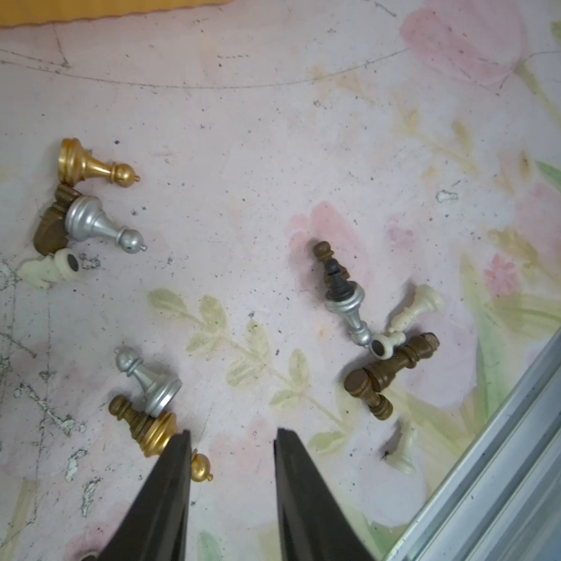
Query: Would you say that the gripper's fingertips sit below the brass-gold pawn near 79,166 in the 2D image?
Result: Yes.
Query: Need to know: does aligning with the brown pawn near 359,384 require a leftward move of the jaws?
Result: no
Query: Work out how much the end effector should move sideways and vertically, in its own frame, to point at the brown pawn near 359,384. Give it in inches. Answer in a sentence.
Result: The alignment correction needed for the brown pawn near 359,384 in the end effector's frame is 3.1 in right and 2.4 in down.
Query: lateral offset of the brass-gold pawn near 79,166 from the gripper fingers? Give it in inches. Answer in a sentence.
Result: The left-right offset of the brass-gold pawn near 79,166 with respect to the end effector is 3.3 in left.
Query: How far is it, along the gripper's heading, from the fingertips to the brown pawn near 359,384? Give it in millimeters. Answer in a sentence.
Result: The forward distance from the fingertips along the tool axis to the brown pawn near 359,384 is 85 mm.
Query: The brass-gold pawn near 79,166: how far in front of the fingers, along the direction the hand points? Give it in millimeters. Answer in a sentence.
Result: Along the gripper's pointing direction, the brass-gold pawn near 79,166 lies ahead of the fingertips by 115 mm.
